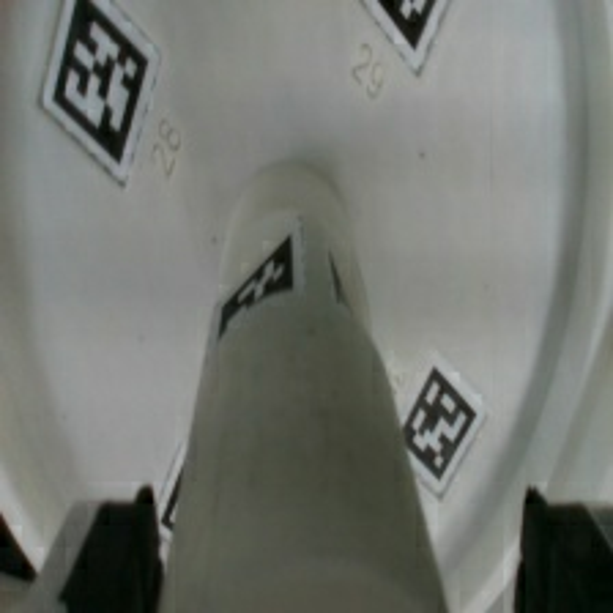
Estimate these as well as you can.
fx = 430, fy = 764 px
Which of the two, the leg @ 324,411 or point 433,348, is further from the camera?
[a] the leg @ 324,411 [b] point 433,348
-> b
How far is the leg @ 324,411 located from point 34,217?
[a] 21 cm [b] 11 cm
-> b
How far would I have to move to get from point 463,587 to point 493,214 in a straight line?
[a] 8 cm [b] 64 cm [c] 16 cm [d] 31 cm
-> a
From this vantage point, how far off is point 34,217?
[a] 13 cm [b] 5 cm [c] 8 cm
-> a
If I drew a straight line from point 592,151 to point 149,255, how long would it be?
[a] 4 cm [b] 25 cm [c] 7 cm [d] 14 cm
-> d
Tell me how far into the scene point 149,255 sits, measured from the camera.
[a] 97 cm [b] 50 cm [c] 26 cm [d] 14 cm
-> d
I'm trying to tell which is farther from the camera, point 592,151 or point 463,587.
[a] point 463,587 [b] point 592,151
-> a
